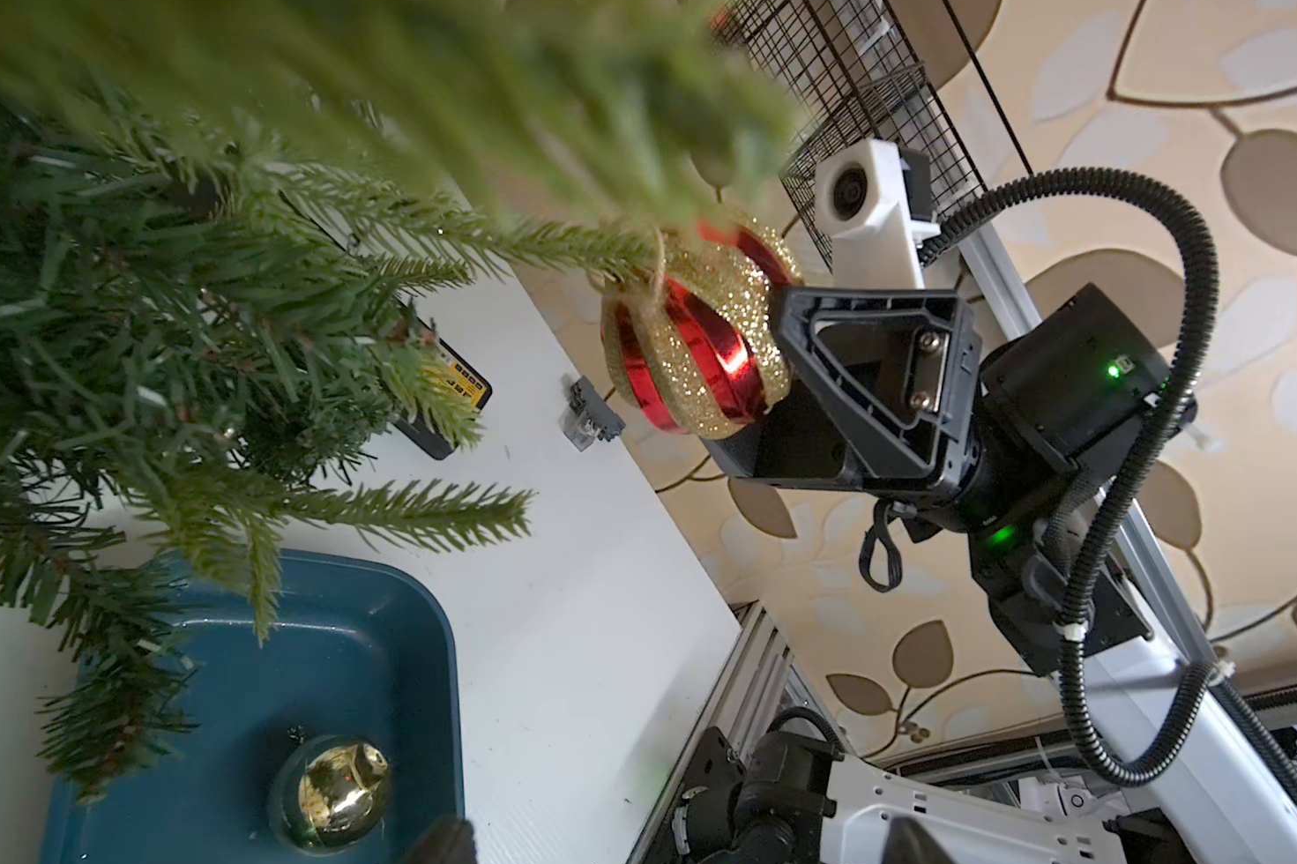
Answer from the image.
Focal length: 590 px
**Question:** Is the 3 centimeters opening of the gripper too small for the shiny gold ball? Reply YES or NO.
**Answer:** YES

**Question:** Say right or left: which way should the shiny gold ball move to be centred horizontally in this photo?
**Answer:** right

